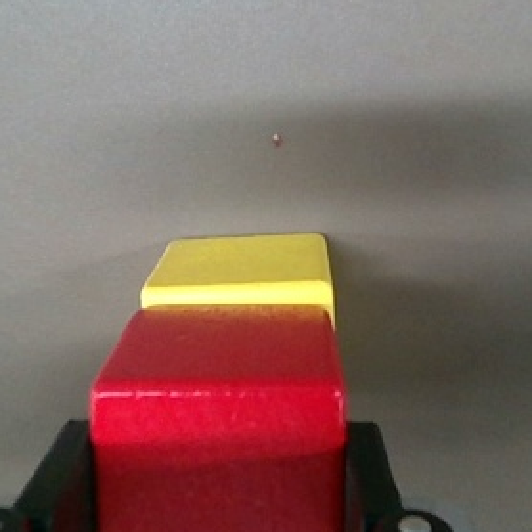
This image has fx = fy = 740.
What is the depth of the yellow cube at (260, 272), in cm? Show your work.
Real size ≈ 5.0 cm
Opposite edges: (155, 267), (331, 277)
Size in the image = √((331 - 155)² + (277 - 267)²) = 176 px
Distance = focal length × real size / size in the image = 740 × 5.0 / 176 = 21.0 cm
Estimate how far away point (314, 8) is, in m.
0.222
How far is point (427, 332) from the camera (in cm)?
24.2
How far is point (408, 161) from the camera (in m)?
0.231
